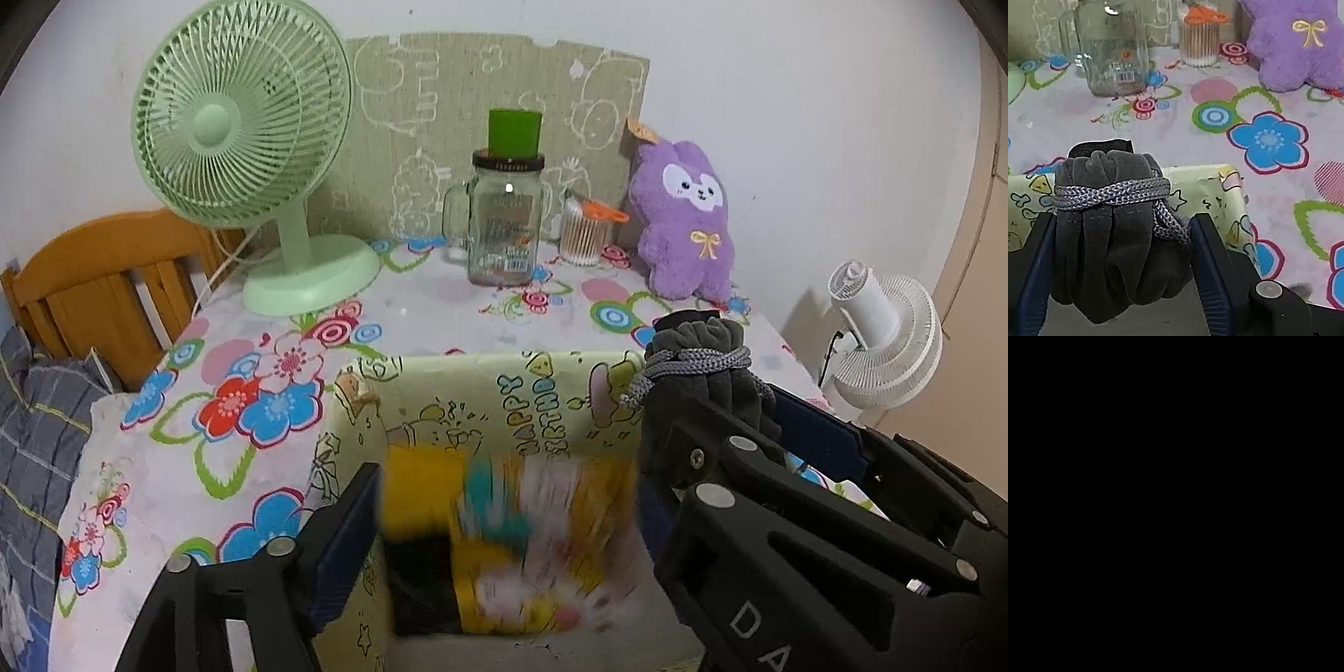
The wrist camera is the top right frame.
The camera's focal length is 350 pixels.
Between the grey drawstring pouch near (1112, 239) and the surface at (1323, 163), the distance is 0.264 m.
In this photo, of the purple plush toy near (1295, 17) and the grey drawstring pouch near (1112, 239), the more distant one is the purple plush toy.
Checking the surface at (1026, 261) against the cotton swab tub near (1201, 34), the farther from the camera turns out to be the cotton swab tub near (1201, 34).
